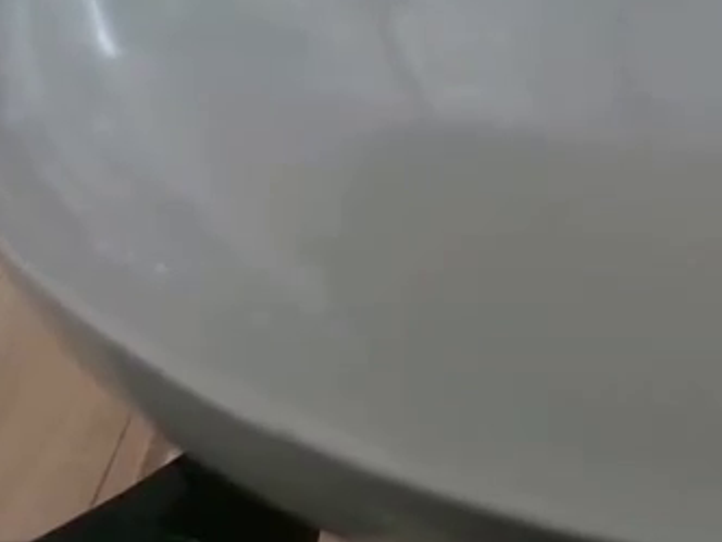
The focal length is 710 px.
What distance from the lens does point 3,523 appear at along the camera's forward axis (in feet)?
0.757

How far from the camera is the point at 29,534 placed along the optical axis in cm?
22.6

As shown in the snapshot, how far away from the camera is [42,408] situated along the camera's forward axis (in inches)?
10.69

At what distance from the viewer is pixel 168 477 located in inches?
2.79

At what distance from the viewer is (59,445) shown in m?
0.255

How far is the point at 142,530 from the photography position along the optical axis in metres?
0.061

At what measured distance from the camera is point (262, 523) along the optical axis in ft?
0.235

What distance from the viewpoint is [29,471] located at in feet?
0.811
